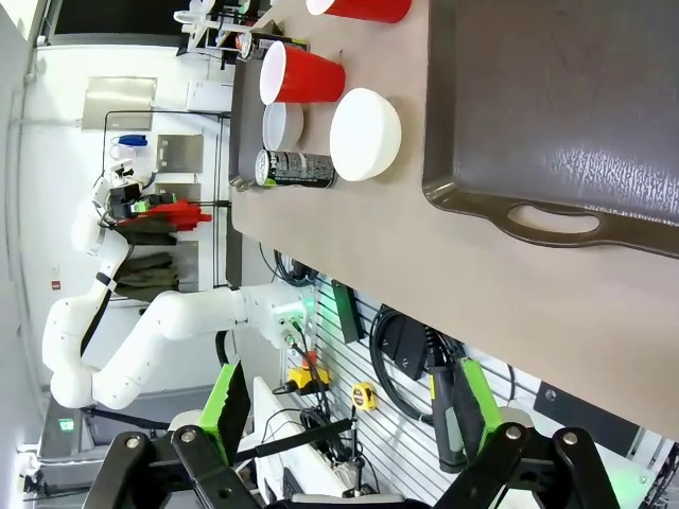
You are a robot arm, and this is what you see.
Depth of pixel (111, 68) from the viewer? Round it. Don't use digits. ten feet
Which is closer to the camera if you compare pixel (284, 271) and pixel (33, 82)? pixel (284, 271)
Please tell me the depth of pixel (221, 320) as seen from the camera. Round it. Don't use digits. three feet
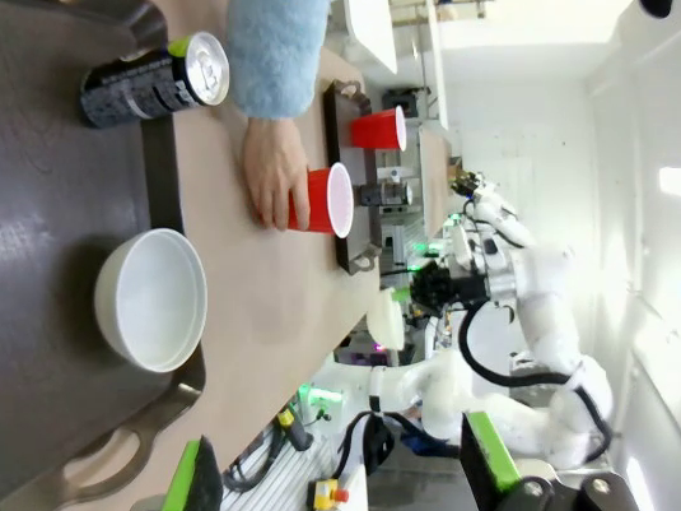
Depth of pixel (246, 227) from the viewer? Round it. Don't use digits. two feet
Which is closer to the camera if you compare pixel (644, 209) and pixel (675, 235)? pixel (675, 235)
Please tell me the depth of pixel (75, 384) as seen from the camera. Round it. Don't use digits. one foot
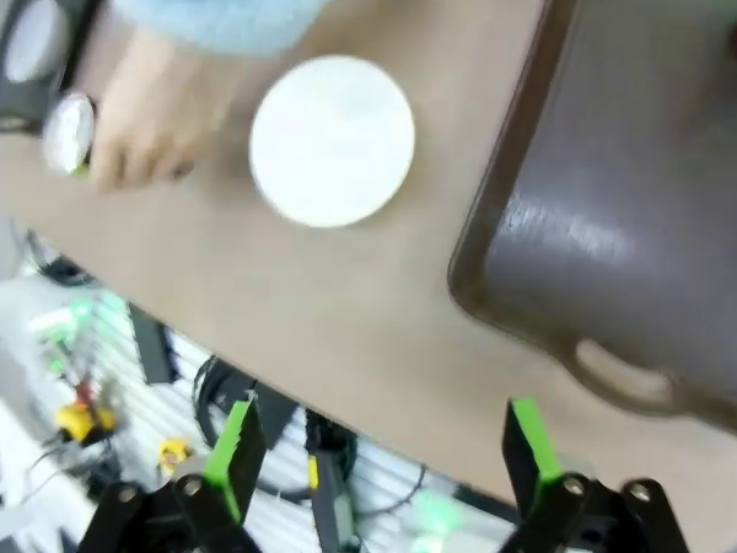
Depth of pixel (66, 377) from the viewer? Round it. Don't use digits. two feet
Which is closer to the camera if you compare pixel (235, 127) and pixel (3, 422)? pixel (235, 127)
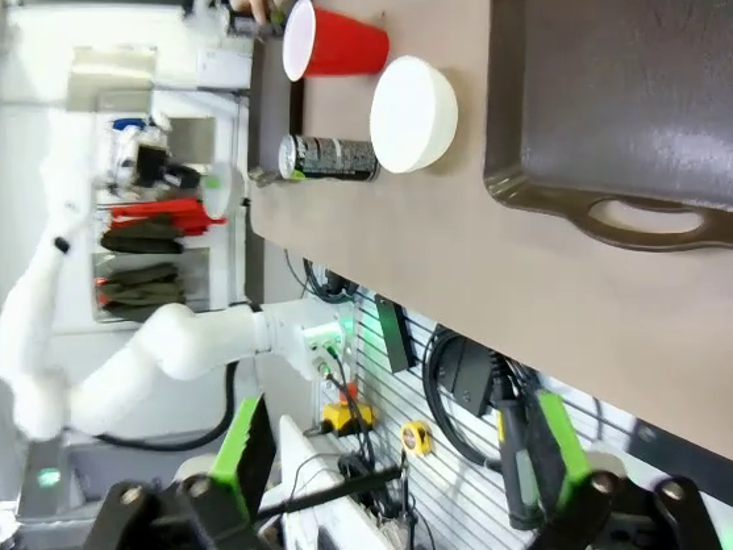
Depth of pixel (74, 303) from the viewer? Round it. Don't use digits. twelve feet
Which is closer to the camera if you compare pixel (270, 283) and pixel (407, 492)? pixel (407, 492)
